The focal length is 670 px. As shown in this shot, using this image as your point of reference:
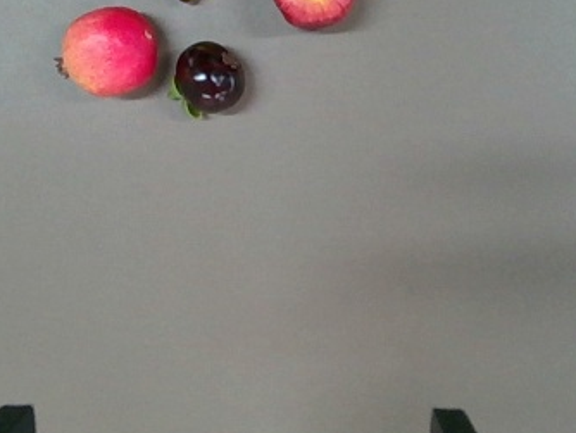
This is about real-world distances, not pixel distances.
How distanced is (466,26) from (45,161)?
0.404 m

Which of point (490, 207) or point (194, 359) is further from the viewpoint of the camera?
point (194, 359)

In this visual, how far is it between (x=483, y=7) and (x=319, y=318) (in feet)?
1.047

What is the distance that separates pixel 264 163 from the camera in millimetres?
615

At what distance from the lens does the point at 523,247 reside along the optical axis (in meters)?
0.621

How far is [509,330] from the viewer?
0.638 meters

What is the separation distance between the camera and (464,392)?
65.3 cm

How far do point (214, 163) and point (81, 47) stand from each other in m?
0.156

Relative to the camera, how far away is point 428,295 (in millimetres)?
634

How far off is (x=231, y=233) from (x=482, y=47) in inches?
11.08

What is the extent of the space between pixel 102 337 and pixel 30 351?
77 millimetres

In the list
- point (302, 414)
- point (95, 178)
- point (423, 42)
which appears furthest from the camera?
point (302, 414)

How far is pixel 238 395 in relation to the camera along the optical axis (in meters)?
0.664

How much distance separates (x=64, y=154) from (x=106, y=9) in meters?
0.149

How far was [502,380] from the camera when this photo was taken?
25.54 inches

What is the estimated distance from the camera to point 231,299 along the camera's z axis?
0.644m

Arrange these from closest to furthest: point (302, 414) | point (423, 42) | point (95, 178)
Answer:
point (423, 42), point (95, 178), point (302, 414)

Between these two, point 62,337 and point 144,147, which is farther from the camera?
point 62,337

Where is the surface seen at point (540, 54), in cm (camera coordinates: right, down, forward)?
(22.2, -14.3, 58.4)

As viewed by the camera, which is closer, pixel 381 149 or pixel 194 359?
pixel 381 149

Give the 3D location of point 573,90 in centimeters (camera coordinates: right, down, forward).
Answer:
(25.2, -11.2, 58.9)

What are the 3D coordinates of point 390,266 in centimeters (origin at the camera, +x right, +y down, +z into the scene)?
(9.6, 4.6, 63.0)

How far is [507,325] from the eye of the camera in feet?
2.089
